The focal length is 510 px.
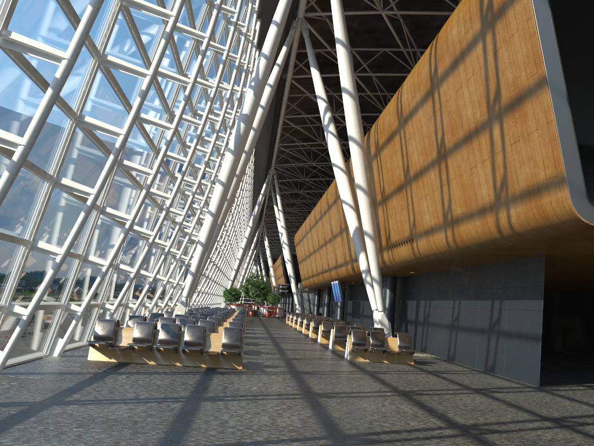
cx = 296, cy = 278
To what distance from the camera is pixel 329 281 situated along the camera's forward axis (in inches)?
1311

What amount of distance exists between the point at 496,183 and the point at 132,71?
7.12 metres

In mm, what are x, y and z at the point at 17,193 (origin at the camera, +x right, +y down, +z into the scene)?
(-4161, -1272, 7618)

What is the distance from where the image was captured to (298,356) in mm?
14534

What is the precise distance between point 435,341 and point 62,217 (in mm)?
13228

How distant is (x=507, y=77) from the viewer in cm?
915

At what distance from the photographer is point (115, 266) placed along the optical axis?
13.8 meters

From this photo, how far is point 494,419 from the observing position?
7517mm

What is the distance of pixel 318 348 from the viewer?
17.8 meters

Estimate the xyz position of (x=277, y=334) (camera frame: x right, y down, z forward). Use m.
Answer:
(-0.93, 2.66, 24.46)

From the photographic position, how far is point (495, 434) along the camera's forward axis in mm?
6543

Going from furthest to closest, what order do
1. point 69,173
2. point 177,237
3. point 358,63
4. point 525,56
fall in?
point 358,63 → point 177,237 → point 69,173 → point 525,56

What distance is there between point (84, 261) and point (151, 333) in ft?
7.00

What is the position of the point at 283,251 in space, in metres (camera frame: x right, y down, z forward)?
(-1.39, -2.91, 54.28)

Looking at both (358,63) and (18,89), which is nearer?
(18,89)

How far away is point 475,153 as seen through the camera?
10784mm

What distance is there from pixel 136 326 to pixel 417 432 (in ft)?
22.6

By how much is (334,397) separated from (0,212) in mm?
5761

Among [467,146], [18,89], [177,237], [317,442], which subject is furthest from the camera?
[177,237]

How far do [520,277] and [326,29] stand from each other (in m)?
21.5

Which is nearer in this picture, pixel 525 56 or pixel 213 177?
pixel 525 56

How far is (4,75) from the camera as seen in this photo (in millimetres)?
6355

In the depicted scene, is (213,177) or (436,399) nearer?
(436,399)
